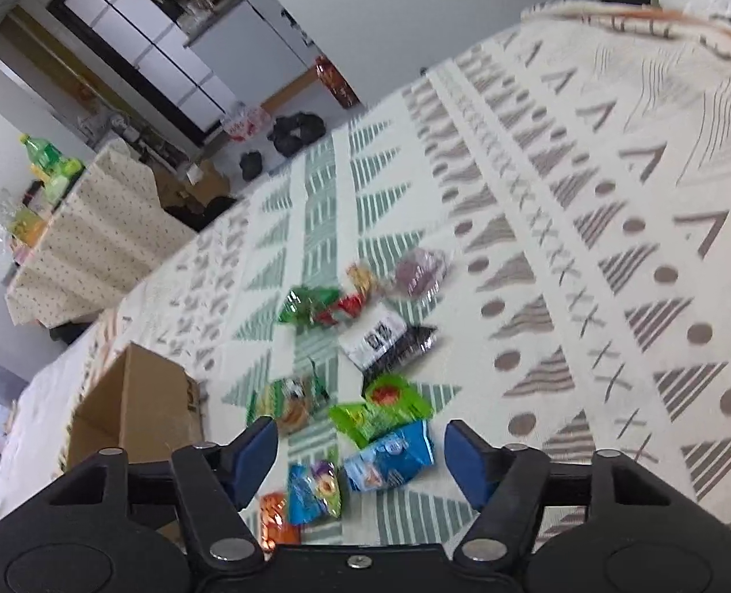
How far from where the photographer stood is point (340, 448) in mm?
301

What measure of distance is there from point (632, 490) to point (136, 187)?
1235mm

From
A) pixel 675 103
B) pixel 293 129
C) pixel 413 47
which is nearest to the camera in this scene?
pixel 675 103

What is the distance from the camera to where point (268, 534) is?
270mm

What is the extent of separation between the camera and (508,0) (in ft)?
4.047

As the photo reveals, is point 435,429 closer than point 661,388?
No

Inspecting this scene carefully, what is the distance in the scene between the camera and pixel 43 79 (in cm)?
232.6

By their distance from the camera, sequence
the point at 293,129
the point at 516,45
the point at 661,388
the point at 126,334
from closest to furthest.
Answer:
1. the point at 661,388
2. the point at 516,45
3. the point at 126,334
4. the point at 293,129

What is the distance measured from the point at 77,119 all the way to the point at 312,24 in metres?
2.369

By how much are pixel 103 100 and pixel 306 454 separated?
3.557 metres

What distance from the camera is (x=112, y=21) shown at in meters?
2.343

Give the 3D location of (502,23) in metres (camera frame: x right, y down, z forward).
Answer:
(0.512, -1.028, 1.306)

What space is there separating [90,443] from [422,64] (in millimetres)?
1585

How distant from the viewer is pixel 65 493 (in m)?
0.063

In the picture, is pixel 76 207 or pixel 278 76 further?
pixel 278 76

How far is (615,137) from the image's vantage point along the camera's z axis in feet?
0.993

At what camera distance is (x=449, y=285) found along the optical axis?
335mm

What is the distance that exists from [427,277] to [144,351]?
12.03 inches

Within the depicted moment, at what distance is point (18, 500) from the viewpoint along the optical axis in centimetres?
73.7

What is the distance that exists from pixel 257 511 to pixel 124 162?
105.9 centimetres

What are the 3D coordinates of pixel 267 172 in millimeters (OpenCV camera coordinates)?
(-480, -613, 2013)

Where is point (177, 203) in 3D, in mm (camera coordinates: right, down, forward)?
(-964, -492, 2028)

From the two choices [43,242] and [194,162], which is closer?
[43,242]
